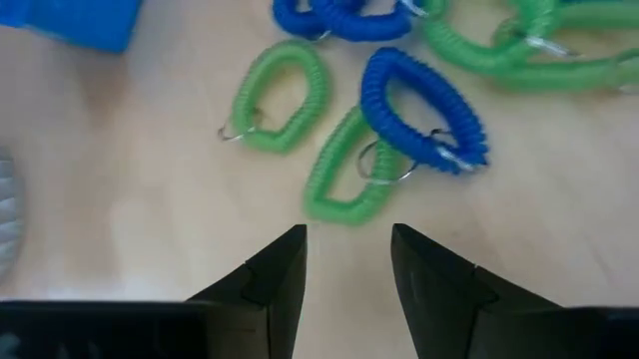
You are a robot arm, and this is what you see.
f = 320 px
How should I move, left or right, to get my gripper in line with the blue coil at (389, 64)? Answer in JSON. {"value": "right"}
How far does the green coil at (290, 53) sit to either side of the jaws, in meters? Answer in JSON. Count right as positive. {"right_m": -0.026}
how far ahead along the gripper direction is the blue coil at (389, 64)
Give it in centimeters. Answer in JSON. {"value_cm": 4.0}
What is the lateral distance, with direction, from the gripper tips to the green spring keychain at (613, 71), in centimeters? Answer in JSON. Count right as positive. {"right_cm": 8.3}
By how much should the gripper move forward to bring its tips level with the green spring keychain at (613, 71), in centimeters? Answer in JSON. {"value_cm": 1.2}
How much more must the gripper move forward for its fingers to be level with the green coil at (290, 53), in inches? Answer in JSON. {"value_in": 2.8}
